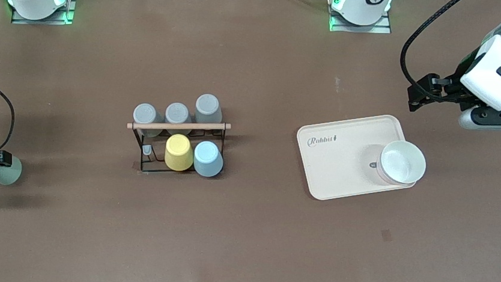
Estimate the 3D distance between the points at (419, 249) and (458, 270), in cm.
10.7
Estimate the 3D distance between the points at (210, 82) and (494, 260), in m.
0.908
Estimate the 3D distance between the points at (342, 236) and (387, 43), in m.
0.640
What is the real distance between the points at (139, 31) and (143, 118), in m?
0.419
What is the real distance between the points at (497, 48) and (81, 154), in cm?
95.4
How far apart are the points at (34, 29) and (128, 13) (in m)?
0.306
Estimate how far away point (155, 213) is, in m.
1.067
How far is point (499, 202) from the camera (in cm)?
107.8
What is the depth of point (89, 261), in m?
1.027
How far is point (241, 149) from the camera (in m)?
1.128
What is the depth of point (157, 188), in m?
1.091
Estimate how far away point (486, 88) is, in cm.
49.1
